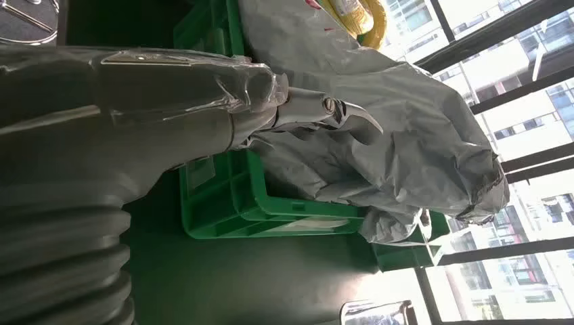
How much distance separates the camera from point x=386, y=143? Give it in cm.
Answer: 23.0
